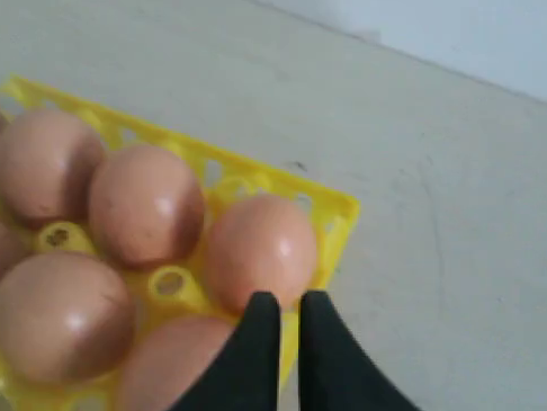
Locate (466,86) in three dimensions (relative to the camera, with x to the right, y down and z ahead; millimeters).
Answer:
(121, -75, 341)

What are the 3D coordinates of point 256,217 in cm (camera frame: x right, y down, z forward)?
(-0.6, 0.4, 19.9)

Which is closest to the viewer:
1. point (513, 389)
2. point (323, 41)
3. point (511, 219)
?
point (513, 389)

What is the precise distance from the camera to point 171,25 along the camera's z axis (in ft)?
1.218

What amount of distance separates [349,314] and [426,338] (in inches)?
1.35

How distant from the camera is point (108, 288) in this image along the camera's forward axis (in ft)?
0.605

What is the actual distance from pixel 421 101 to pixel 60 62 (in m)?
0.223

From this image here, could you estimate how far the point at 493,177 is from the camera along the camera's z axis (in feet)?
0.974

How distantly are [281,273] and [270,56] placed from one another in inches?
7.90

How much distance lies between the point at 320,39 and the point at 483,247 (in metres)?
0.177

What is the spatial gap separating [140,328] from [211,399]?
11.9cm

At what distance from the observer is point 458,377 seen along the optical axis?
23.2 cm

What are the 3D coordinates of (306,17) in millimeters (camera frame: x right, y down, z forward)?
(23, -129, 375)

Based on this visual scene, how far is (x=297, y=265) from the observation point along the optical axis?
19.6cm

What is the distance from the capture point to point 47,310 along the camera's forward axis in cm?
17.1

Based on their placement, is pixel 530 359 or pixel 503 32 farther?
pixel 503 32

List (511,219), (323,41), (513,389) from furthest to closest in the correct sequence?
(323,41) > (511,219) > (513,389)

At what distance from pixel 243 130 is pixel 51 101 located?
4.07 inches

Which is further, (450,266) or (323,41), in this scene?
(323,41)

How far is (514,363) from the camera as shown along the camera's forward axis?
23.5cm

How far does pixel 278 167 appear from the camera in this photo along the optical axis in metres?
0.297

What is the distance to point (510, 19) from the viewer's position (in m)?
0.307
